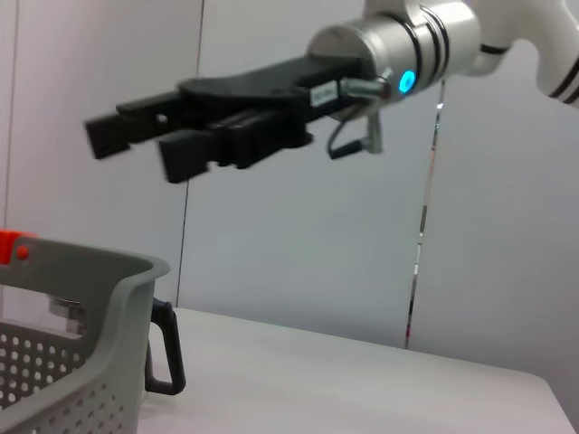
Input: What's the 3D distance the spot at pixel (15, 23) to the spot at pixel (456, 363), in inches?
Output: 27.5in.
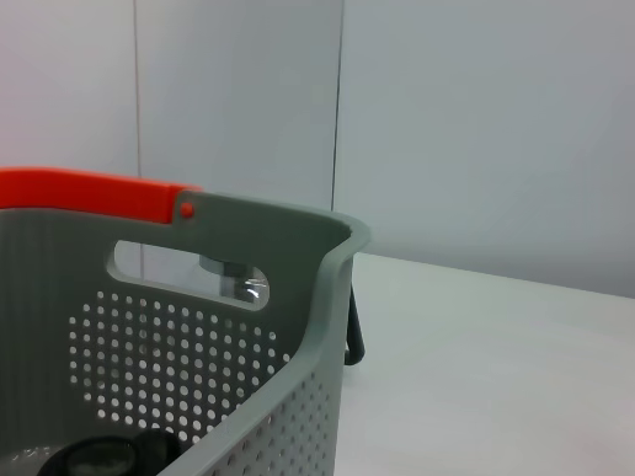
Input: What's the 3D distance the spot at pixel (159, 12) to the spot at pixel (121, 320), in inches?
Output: 11.0in.
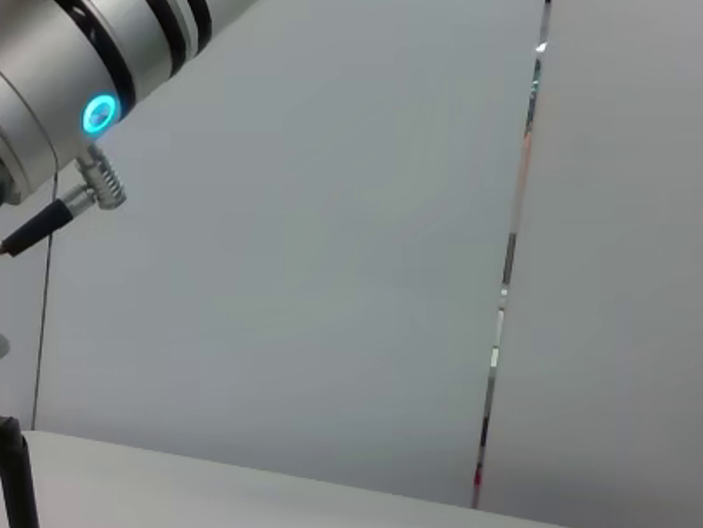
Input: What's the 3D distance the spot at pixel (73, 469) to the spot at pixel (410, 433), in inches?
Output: 11.2in.
